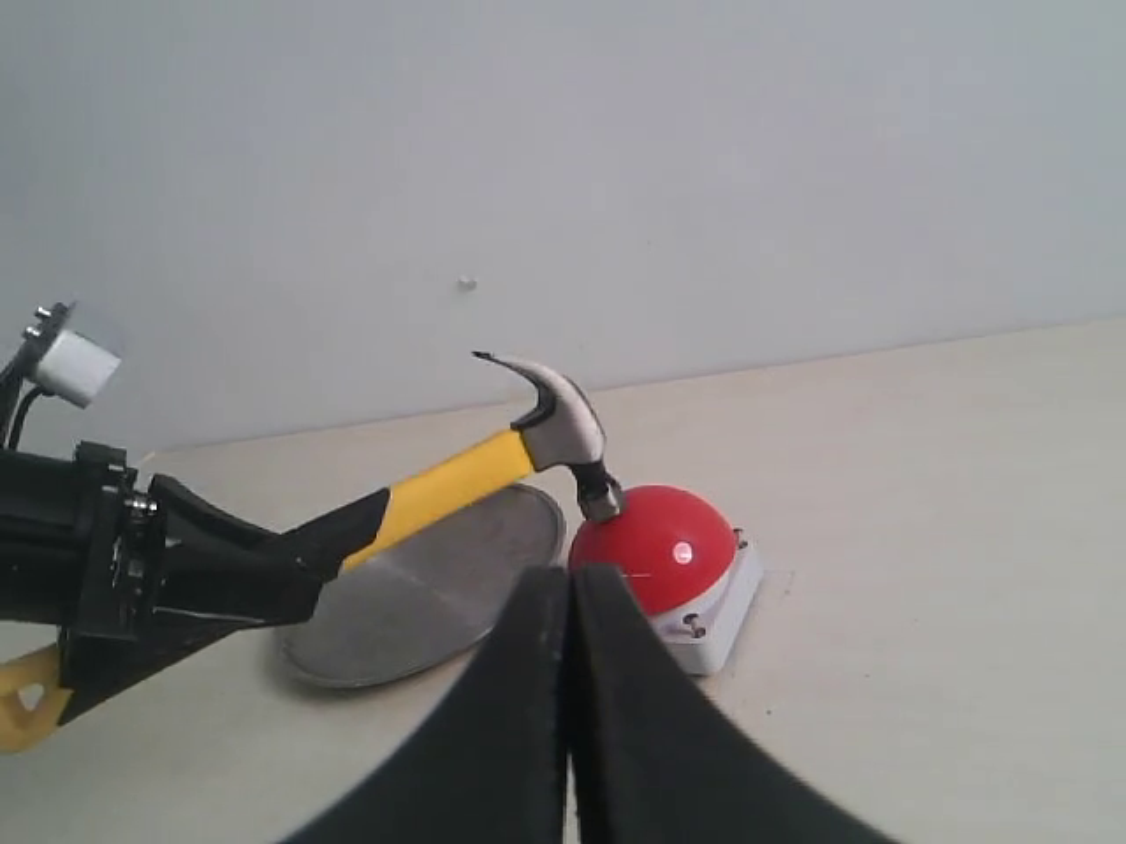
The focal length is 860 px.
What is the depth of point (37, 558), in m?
0.323
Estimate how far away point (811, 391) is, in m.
0.661
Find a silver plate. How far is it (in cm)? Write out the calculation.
Position in the image: (431, 589)
Endpoints: (292, 673), (563, 524)
Apparent size = √((563 - 292)² + (673 - 524)²) = 309 px
Real size ≈ 19.0 cm
Depth = focal length × real size / apparent size = 860 × 19.0 / 309 = 52.9 cm
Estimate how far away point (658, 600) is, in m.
0.425
